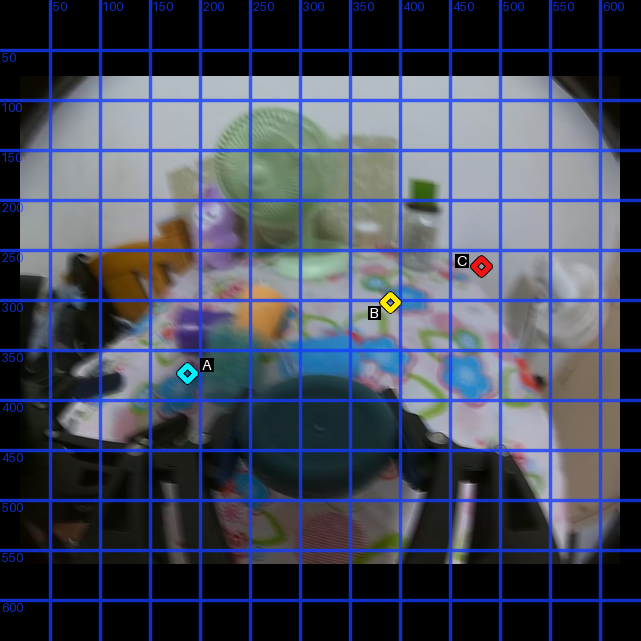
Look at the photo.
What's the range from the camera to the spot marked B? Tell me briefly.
The camera is 36.6 centimeters from the spot marked B.
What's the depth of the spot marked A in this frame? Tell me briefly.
The depth is 28.5 centimeters.
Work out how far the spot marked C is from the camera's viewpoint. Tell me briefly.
I'd say 53.9 centimeters.
